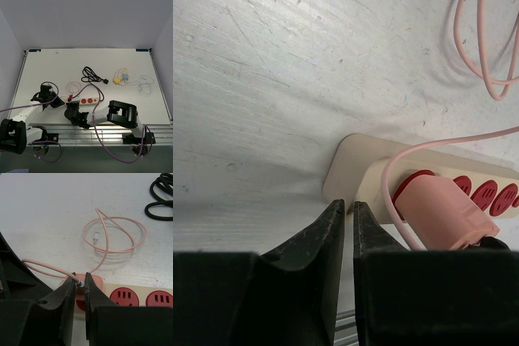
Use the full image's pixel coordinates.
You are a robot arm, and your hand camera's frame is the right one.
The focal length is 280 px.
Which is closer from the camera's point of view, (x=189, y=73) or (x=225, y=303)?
(x=225, y=303)

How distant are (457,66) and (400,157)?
79 mm

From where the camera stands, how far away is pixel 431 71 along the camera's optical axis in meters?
0.17

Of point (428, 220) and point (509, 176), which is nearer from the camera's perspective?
point (428, 220)

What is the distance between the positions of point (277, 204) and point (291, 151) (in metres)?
0.03

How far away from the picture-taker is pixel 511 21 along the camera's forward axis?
7.35 inches

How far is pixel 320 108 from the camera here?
0.15 meters

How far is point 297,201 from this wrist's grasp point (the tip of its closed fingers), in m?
0.04

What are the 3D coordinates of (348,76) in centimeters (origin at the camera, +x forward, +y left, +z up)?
(14.4, -0.1, 4.9)

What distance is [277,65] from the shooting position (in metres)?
0.12

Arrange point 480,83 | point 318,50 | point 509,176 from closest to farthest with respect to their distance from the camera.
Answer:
point 318,50
point 480,83
point 509,176

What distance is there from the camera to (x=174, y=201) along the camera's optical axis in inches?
5.16

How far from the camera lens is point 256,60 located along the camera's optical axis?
0.12 meters

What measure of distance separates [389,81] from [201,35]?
0.09m

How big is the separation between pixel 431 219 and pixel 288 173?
3.15 inches

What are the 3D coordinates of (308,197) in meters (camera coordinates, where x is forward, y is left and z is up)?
(0.172, 0.023, -0.015)

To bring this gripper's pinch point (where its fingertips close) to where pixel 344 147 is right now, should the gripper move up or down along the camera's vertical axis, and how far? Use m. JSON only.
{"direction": "up", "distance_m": 0.032}

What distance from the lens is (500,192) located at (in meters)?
0.24

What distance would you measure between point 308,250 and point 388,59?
11.3cm

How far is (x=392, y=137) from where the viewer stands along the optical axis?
0.18 meters

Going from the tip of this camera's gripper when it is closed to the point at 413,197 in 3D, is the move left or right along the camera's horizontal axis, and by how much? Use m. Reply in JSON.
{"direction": "right", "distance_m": 0.036}

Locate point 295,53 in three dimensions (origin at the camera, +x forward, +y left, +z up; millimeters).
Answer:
(125, 22, 53)

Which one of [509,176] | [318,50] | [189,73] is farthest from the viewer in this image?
[509,176]

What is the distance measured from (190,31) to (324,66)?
56mm

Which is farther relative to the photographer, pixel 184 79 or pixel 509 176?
pixel 509 176

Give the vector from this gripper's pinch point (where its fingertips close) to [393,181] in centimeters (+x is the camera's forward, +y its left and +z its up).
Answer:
(0.7, -2.5, 1.4)

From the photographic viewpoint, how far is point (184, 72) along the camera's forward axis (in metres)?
0.11
